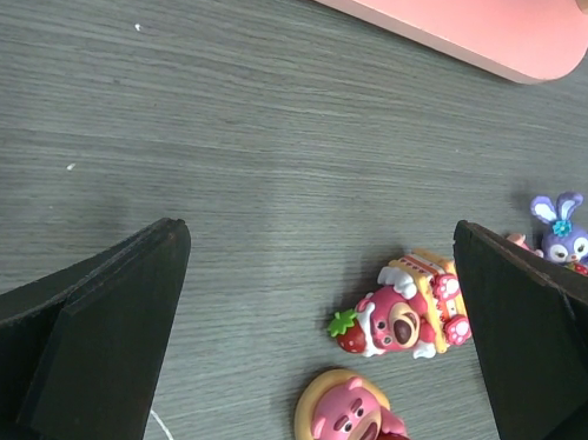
Tell me the sideways distance I'd have to cover to line up with the round pink bear at (x=350, y=418). Give it in millimeters. Answer: Right 13 millimetres.
